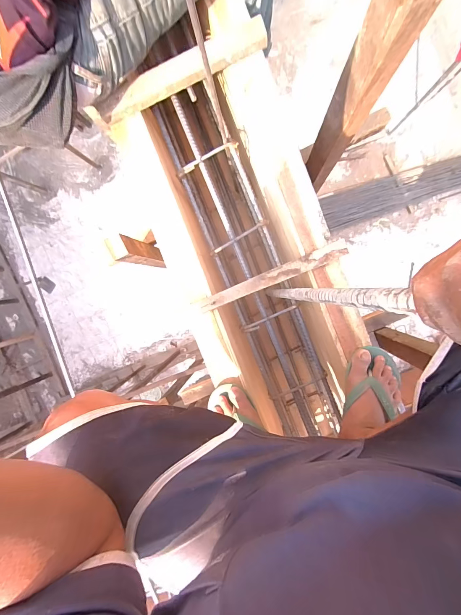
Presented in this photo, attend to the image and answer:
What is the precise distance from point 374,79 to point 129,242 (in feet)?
2.116

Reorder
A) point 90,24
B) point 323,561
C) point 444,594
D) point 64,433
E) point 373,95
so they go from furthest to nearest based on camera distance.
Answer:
1. point 373,95
2. point 90,24
3. point 64,433
4. point 323,561
5. point 444,594

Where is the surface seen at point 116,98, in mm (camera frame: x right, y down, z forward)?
(-220, -405, 571)

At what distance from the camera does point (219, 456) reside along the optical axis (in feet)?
1.177

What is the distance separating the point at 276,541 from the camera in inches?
9.34

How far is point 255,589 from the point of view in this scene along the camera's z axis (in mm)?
204

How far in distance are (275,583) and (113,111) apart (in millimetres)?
722

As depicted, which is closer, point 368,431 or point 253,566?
point 253,566

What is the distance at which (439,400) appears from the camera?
35.4 centimetres

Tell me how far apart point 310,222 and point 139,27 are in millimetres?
425

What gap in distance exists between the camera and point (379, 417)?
1.749 feet

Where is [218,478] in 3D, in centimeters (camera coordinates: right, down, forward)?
(-1.3, 19.8, 34.2)

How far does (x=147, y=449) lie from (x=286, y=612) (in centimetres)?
19.6

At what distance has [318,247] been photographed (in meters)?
0.585

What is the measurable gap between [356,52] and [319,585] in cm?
67.3

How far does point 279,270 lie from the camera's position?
1.915ft

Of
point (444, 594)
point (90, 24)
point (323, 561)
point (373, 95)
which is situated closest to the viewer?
point (444, 594)

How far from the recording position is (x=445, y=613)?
157 millimetres

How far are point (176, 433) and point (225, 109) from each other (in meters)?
0.690

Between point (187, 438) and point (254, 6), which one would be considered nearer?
point (187, 438)

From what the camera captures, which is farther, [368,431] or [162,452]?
[368,431]

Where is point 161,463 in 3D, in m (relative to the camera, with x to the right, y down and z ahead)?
(-0.078, 0.176, 0.334)

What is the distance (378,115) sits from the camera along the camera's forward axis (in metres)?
0.919
